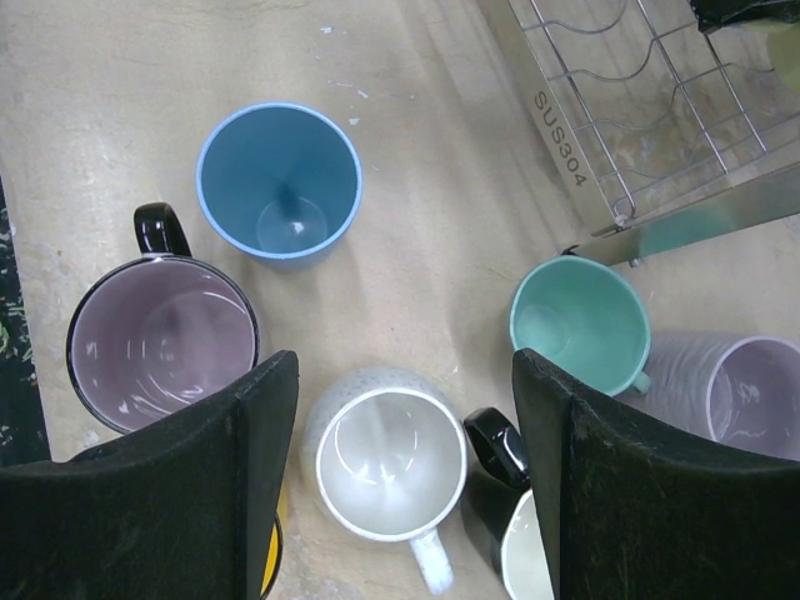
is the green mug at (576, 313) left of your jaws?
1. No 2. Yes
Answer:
1.
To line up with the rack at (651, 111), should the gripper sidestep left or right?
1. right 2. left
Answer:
1.
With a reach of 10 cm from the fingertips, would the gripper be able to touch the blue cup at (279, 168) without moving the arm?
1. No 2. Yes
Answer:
1.
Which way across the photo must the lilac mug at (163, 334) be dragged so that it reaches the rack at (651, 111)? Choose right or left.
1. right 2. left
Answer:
1.
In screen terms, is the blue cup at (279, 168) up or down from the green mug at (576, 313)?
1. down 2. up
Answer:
2.
